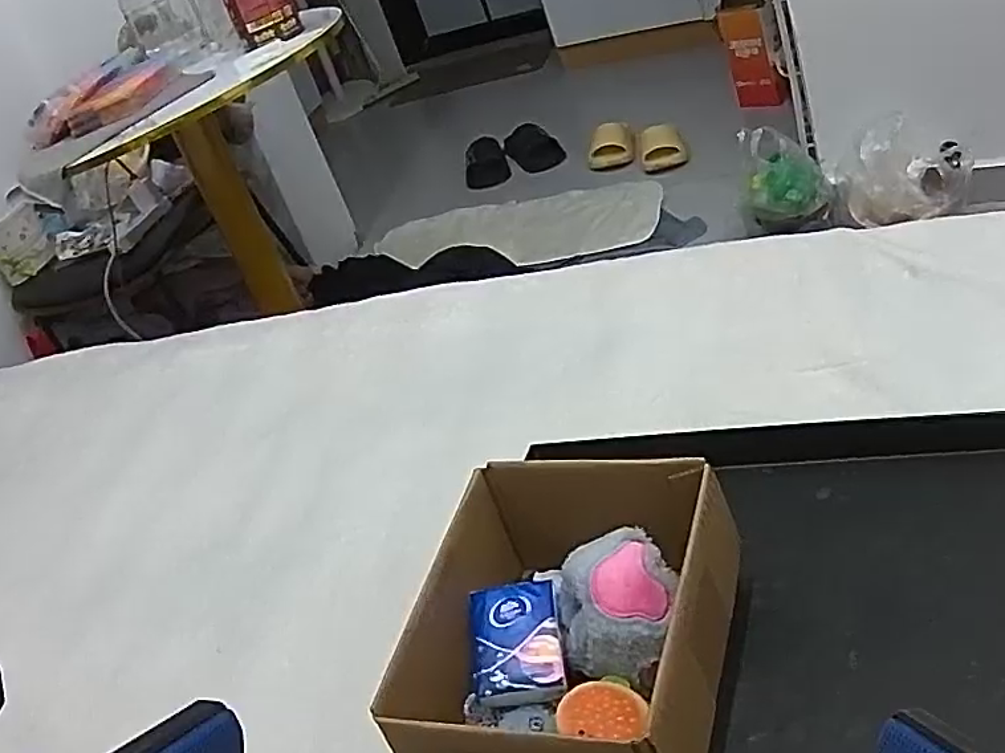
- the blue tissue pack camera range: 19.9 inches
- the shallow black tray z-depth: 20.7 inches
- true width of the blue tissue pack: 1.8 inches
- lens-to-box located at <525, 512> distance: 22.8 inches
